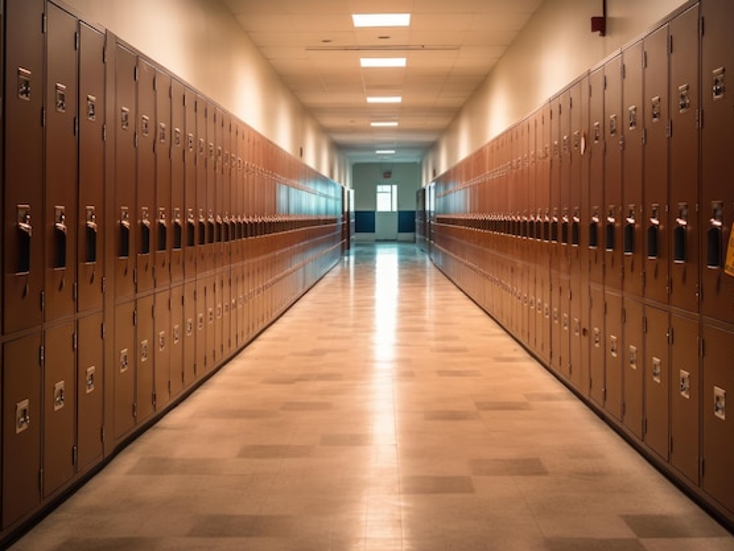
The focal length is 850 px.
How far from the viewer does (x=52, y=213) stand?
147 inches

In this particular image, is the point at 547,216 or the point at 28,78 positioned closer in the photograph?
the point at 28,78

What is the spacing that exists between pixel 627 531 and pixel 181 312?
12.0 ft

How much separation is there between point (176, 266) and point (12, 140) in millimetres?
2749

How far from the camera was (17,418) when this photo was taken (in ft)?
11.1

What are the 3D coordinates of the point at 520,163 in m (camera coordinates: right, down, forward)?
(1.60, -1.17, 8.80)

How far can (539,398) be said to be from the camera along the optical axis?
251 inches

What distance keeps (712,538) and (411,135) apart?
20.1 m

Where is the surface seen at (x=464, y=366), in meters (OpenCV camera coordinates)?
(0.89, 0.83, 7.75)

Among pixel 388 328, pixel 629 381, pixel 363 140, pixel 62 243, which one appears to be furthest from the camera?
pixel 363 140

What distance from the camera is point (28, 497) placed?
3515 millimetres

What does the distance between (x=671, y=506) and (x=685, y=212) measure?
4.45ft

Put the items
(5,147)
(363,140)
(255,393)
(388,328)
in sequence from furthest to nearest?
(363,140)
(388,328)
(255,393)
(5,147)

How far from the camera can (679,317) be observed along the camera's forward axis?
4020 millimetres

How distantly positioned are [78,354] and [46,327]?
1.47 feet

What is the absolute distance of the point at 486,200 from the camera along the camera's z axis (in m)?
11.7

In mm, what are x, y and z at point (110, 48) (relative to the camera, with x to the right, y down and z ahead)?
(-1363, -1206, 4530)

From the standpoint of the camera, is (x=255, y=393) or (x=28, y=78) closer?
(x=28, y=78)

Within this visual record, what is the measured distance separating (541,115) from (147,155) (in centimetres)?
379

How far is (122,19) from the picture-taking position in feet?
18.0

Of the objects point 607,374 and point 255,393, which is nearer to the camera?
point 607,374

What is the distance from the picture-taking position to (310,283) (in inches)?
643

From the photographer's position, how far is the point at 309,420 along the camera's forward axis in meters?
5.68
